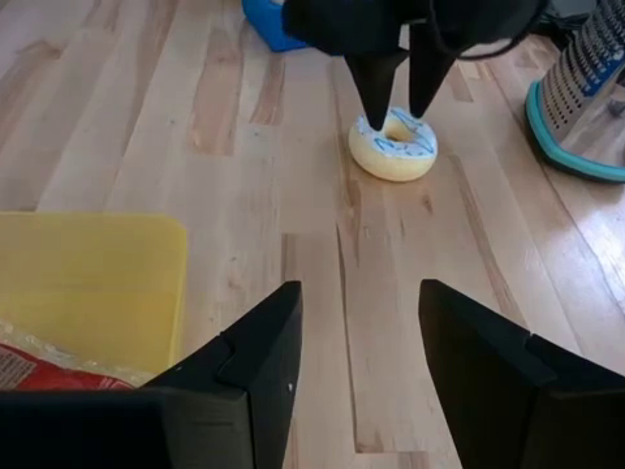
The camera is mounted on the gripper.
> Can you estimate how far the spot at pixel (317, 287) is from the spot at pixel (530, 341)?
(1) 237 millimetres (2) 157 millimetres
1
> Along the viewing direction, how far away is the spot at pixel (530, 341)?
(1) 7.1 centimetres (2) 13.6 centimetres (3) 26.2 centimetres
1
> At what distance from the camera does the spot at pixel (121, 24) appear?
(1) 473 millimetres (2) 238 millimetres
1
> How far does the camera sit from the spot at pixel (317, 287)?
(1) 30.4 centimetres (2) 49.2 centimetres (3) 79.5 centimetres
1
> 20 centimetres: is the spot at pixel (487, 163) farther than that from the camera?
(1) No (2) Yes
2
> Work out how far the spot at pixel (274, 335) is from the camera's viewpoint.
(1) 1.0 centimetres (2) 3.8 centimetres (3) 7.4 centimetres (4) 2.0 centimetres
3
